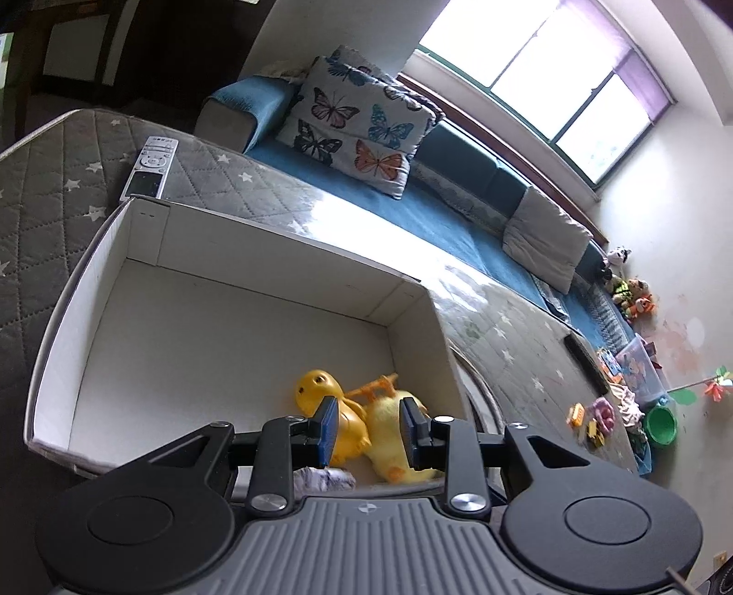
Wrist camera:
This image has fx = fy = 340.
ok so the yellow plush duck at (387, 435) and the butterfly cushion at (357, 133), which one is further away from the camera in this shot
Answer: The farther one is the butterfly cushion.
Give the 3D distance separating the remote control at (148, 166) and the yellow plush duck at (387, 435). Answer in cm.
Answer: Roughly 37 centimetres in a straight line.
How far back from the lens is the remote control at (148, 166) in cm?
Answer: 31 centimetres from the camera.
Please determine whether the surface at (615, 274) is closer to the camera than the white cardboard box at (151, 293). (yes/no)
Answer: No.
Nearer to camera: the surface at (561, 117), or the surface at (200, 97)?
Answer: Pretty sure it's the surface at (200, 97).
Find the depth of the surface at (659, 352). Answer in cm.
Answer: Roughly 156 centimetres.
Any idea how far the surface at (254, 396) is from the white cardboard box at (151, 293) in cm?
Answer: About 12 centimetres.
